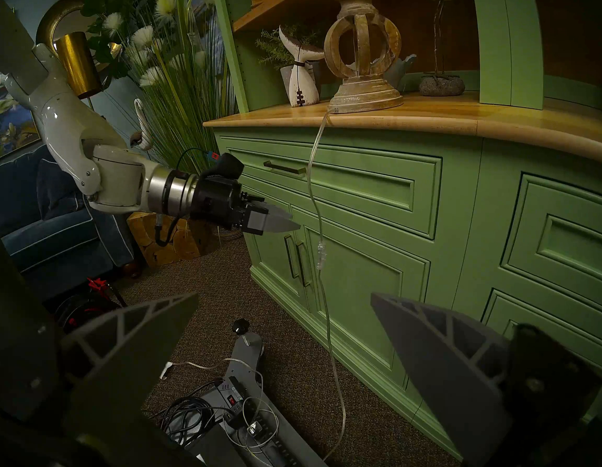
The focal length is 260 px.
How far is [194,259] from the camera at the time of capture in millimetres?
1545

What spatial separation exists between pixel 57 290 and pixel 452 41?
6.606 ft

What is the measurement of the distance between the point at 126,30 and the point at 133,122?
760 millimetres

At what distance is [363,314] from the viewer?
678 millimetres

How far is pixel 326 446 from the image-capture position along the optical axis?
25.60 inches

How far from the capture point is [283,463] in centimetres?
53.1

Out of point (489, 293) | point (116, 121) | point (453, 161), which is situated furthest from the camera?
point (116, 121)

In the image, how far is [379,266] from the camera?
541mm

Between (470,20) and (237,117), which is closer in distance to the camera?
(470,20)

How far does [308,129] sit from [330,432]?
32.02 inches

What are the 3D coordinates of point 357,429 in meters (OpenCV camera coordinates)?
(0.168, 0.567, 0.677)

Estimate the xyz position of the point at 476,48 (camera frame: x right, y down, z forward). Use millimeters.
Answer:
(433, -444, 517)

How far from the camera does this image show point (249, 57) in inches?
34.31

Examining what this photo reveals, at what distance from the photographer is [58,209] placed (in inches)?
48.50

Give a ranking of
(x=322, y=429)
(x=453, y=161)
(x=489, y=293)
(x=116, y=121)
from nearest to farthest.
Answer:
(x=453, y=161) < (x=489, y=293) < (x=322, y=429) < (x=116, y=121)

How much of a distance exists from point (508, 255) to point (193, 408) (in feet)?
2.762

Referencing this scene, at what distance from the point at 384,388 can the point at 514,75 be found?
79.5 centimetres

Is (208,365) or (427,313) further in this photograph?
(208,365)

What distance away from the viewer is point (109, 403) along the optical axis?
56mm

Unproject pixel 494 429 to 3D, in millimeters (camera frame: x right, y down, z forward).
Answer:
(45, 45, 47)

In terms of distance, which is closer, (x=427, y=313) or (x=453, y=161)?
(x=427, y=313)

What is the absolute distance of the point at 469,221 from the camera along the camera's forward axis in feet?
1.138

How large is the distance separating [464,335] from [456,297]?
1.357ft
